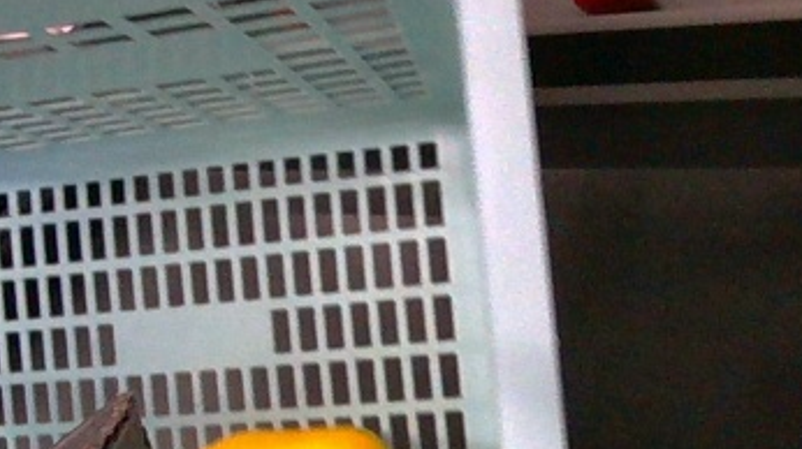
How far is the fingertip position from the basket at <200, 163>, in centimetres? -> 38.3 centimetres
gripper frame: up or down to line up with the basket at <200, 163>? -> down
